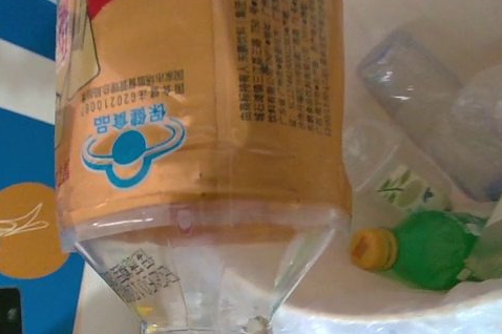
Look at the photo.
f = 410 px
Query: How wide should I open the fingers to get around the yellow cap located at (372,245)? Report lengths in cm. Round it. Don't use digits.
Result: three centimetres
Query: How far away does the bottle located at (426,250) sit from the point where this was shot? Report lengths in cm. Round it. Don't use digits.
Result: twenty-nine centimetres
Query: Estimate the distance from the camera to the yellow cap located at (372,245). Report lengths in cm. Round it. Don't use digits.
Result: twenty-nine centimetres
